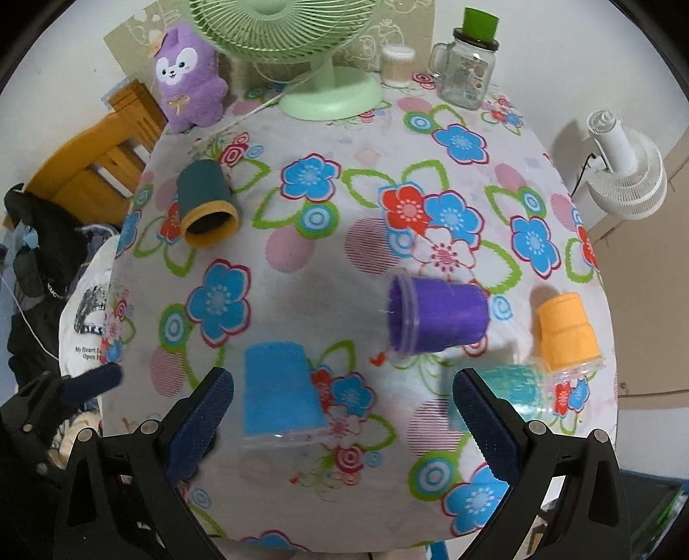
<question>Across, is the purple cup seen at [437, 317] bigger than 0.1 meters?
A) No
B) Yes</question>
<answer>A)</answer>
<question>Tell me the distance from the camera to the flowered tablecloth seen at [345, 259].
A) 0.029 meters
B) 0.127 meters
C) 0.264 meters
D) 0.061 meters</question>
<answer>C)</answer>
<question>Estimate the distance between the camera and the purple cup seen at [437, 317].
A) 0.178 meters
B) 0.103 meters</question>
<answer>A)</answer>
